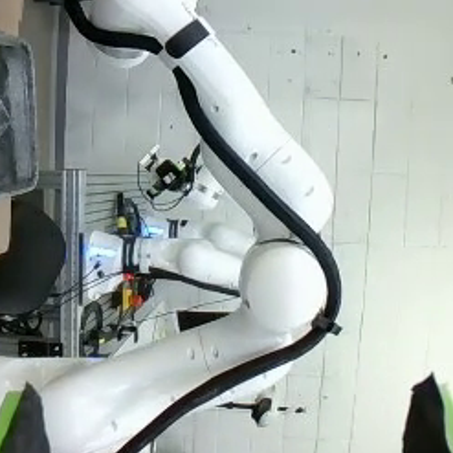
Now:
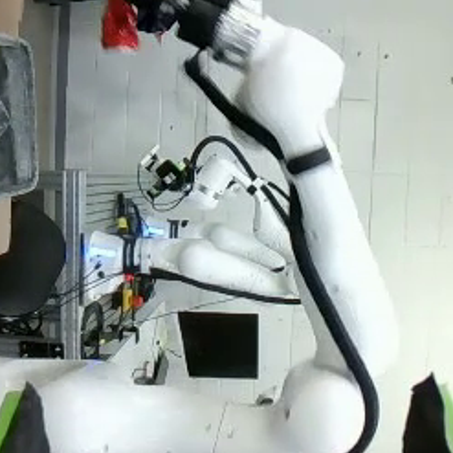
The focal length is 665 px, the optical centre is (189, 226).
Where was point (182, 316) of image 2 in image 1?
[181, 315]
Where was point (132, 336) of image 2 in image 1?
[131, 335]
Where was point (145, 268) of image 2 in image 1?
[145, 268]
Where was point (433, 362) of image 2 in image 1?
[433, 362]
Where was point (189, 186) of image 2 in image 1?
[189, 185]
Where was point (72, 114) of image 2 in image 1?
[71, 114]
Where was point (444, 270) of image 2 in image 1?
[444, 270]
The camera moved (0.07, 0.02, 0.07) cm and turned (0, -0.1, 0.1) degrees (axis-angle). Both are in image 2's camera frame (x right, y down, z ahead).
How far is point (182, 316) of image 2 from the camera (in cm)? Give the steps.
Match in image 1: (181, 315)
Lens distortion: small
Corrected for the turn = (181, 315) rotated by (0, 0.1, -0.1) degrees = (182, 315)
Disparity in y = 315 - 316 = -1 px, too small to triangulate
Estimated depth: about 306.2 cm
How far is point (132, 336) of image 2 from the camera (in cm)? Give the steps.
Match in image 1: (131, 335)
Lens distortion: small
Corrected for the turn = (131, 335) rotated by (0, 0.1, -0.1) degrees = (132, 335)
Disparity in y = 335 - 336 = -1 px, too small to triangulate
Estimated depth: about 256.4 cm
